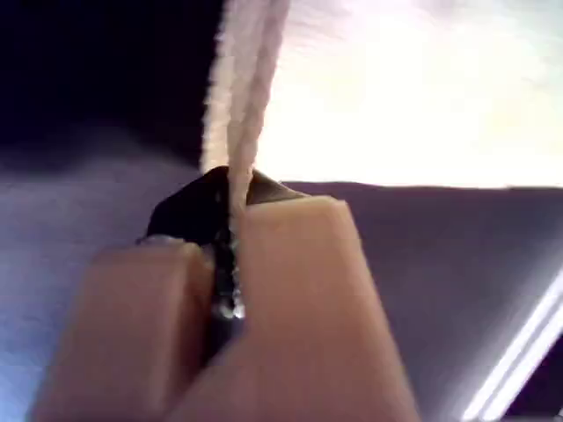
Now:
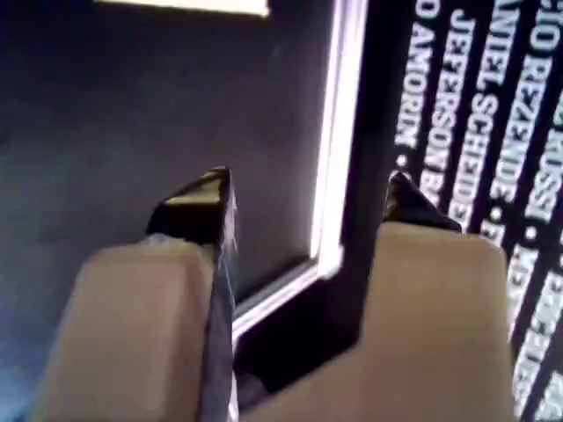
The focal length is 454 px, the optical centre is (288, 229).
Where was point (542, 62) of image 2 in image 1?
out of view
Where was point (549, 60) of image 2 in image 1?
out of view
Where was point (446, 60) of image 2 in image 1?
out of view
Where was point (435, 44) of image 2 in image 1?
out of view
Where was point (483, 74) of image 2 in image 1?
out of view
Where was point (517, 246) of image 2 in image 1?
out of view
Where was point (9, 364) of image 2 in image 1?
out of view
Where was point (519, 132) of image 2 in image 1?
out of view
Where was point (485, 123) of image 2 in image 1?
out of view
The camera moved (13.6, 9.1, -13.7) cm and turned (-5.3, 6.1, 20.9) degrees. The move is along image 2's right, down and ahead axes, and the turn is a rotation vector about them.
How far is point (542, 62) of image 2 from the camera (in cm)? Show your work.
In image 1: out of view, so can't triangulate
Depth by eye ≈ 47.2 cm
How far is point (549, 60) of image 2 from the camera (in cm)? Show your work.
In image 1: out of view, so can't triangulate
Depth by eye ≈ 46.9 cm
